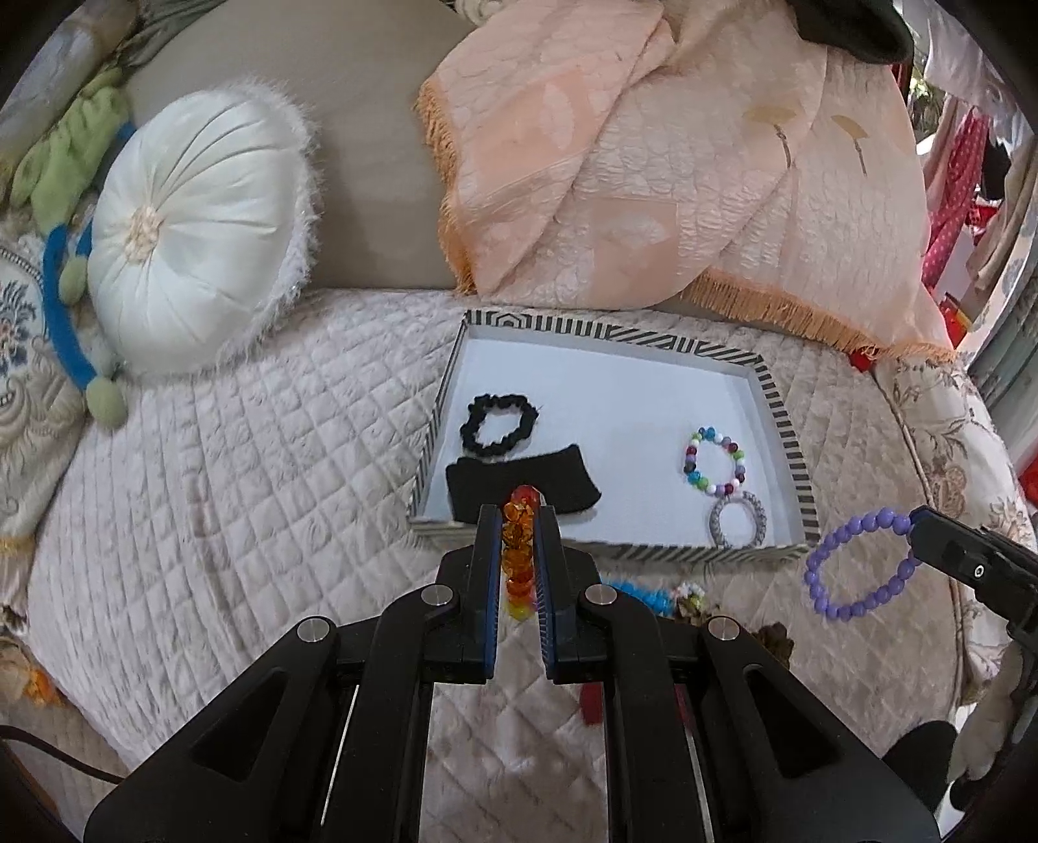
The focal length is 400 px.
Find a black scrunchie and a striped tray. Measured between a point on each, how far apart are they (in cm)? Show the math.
Black scrunchie: at (481, 405), depth ≈ 34.5 cm
Striped tray: at (542, 332), depth ≈ 40.1 cm
Gap across the image ≈ 9.7 cm
Depth gap = 40.1 − 34.5 = 5.6 cm
Distance = √(gap across the image² + depth gap²) = √(9.7² + 5.6²) = 11.2 cm
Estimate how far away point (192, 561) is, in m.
0.239
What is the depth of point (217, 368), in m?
0.366
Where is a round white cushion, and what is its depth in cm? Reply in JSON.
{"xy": [203, 214], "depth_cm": 28.0}
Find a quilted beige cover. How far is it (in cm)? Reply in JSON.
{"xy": [246, 502], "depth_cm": 28.6}
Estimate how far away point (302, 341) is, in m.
0.413
